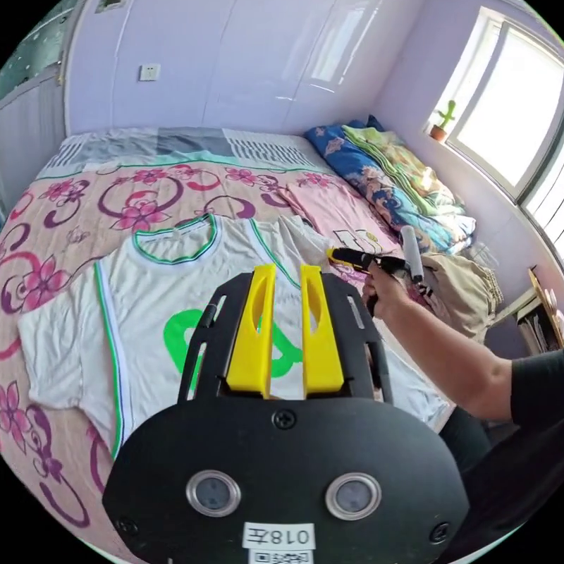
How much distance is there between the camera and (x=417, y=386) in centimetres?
41.6

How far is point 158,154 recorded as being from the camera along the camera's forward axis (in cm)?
69.6

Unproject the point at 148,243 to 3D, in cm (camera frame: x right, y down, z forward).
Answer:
(-33.2, -8.9, 42.3)

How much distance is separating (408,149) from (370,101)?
63.3cm

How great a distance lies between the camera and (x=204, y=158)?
29.24 inches

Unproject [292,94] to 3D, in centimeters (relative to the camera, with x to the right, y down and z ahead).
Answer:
(6.7, -138.0, 106.1)

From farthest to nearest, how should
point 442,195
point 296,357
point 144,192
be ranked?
point 442,195 → point 144,192 → point 296,357

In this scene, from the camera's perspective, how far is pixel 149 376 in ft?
0.93

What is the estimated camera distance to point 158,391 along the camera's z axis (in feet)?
0.90

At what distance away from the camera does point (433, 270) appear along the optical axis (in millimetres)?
610

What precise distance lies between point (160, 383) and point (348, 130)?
1.69 metres

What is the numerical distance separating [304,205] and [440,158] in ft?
4.43

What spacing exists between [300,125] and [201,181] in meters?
1.21

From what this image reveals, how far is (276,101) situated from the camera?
1077 millimetres

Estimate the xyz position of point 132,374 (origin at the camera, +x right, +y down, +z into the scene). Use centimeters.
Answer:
(-26.1, 16.7, 27.1)

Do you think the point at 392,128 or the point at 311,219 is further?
the point at 392,128

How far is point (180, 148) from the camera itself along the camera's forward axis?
0.77 metres

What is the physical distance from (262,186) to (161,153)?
531 mm

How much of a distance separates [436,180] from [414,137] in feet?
1.78

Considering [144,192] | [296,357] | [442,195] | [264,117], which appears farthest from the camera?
[264,117]

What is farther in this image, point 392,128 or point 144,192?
point 392,128

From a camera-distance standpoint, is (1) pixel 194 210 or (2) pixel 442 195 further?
(2) pixel 442 195

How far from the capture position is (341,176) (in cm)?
107.0
